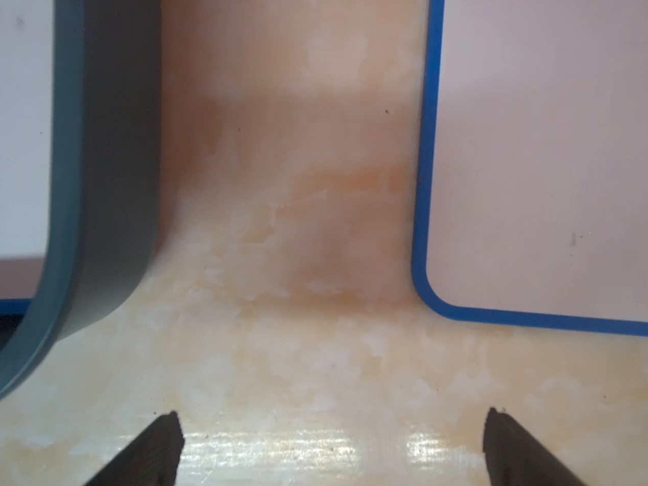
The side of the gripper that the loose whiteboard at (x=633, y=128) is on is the right.
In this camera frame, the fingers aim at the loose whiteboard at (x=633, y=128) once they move up.
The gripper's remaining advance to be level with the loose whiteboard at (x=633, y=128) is 9.3 centimeters.
